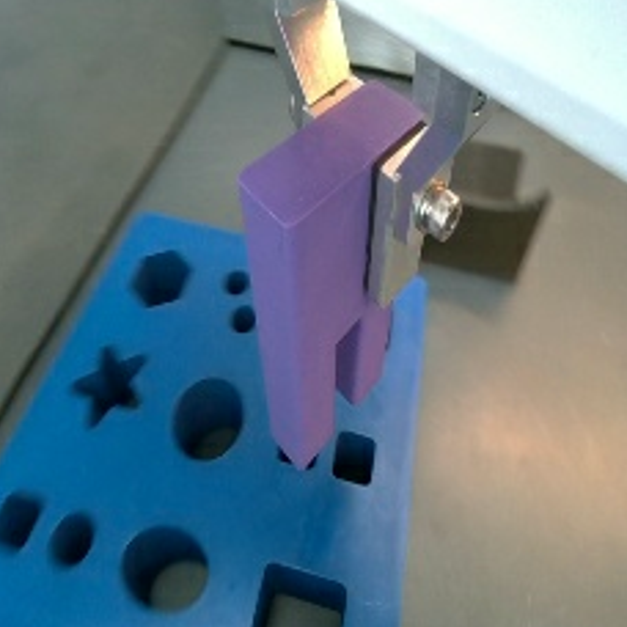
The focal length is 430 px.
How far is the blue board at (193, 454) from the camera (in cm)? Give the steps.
Physical span ≈ 23.2 cm
Edge pixels: (13, 440), (410, 472)
Span in the image = √((410 - 13)² + (472 - 440)²) = 398 px
Distance from the camera = focal length × physical span / span in the image = 430 × 23.2 / 398 = 25.1 cm
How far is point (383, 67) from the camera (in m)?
0.539
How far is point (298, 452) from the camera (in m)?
0.181
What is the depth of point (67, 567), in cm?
23.1
